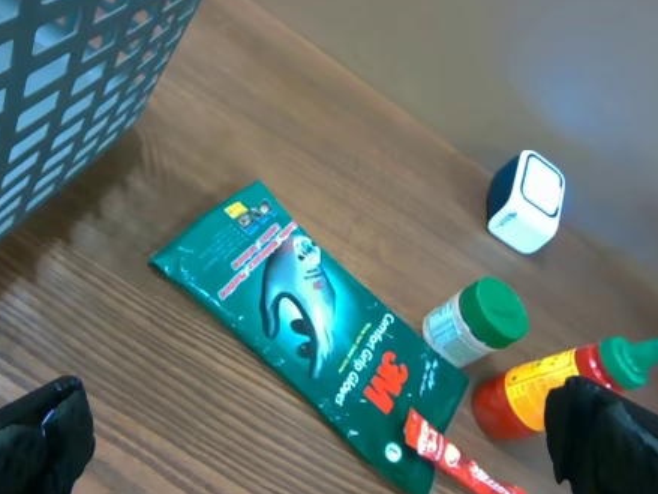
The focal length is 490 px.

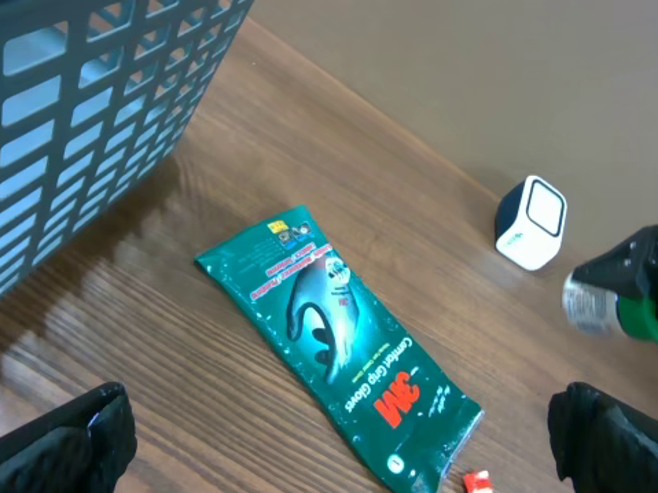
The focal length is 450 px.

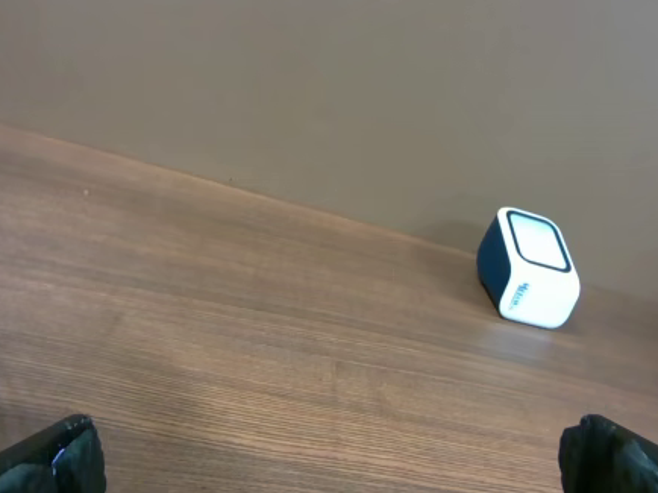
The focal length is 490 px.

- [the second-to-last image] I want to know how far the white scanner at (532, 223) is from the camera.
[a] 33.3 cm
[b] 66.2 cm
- b
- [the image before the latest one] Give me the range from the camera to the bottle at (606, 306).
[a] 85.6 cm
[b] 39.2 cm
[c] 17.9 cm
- b
